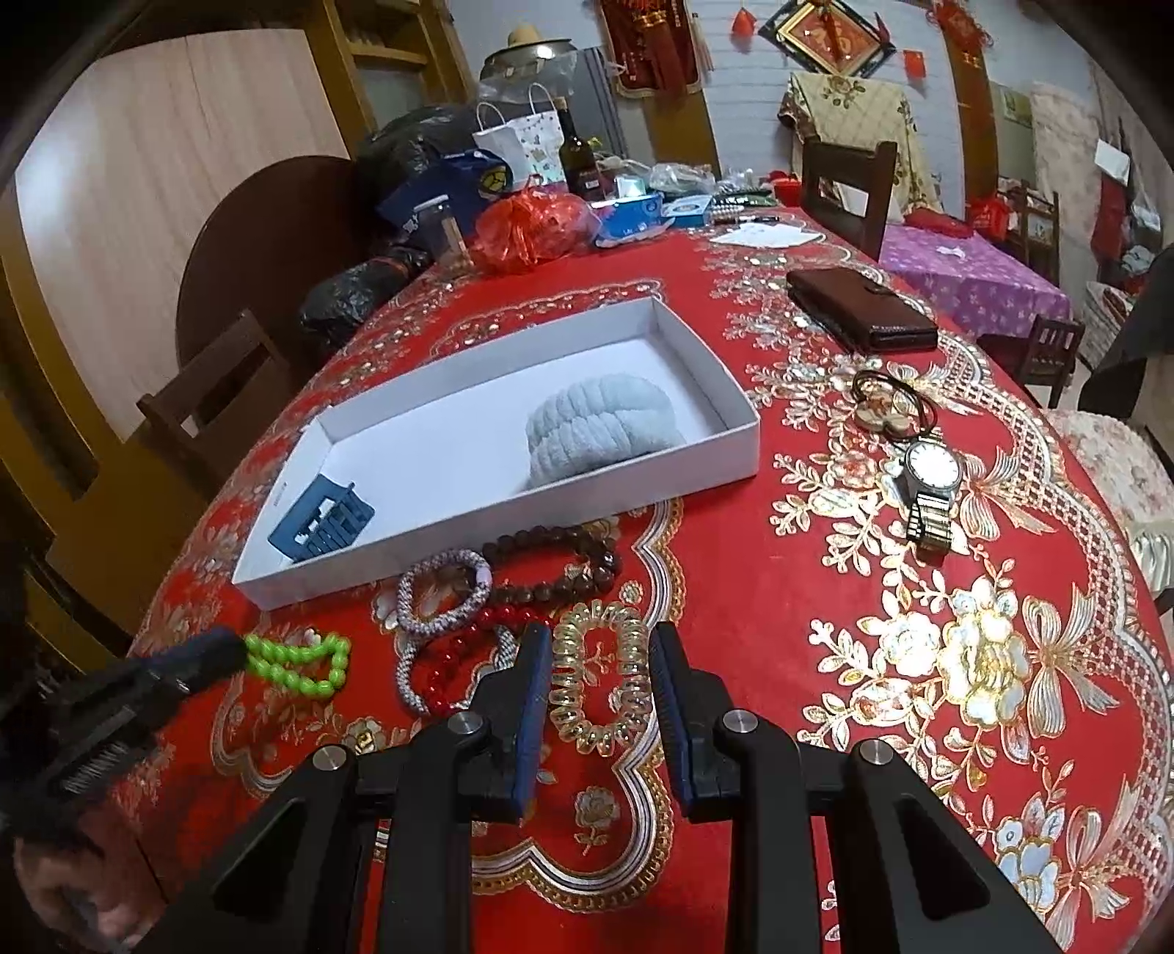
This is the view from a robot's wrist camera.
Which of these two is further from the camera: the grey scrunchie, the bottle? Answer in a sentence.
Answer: It's the bottle.
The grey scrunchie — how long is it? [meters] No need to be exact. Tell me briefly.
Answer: Looks like 0.08 meters.
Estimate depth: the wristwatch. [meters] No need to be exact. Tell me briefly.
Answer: About 0.18 meters from the camera.
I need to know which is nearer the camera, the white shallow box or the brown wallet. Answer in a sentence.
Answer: Pretty sure it's the white shallow box.
